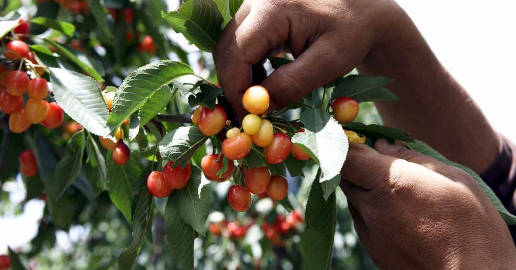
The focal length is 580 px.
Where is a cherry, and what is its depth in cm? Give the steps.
Location: (214, 167)
Edges: (201, 161), (231, 175)
Span in pixels = √((231 - 201)² + (175 - 161)²) = 33 px
Real span ≈ 2.4 cm
Distance = focal length × real span / span in pixels = 580 × 2.4 / 33 = 42.2 cm
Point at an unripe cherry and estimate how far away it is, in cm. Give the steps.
Location: (278, 149)
Edges: (270, 164), (286, 135)
Span in pixels = √((286 - 270)² + (164 - 135)²) = 33 px
Real span ≈ 2.1 cm
Distance = focal length × real span / span in pixels = 580 × 2.1 / 33 = 36.9 cm
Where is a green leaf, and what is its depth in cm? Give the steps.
Location: (142, 89)
Edges: (107, 121), (179, 62)
Span in pixels = √((179 - 107)² + (121 - 62)²) = 93 px
Real span ≈ 6.0 cm
Distance = focal length × real span / span in pixels = 580 × 6.0 / 93 = 37.4 cm
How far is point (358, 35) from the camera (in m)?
0.409
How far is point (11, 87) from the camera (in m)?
0.430
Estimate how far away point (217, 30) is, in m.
0.405
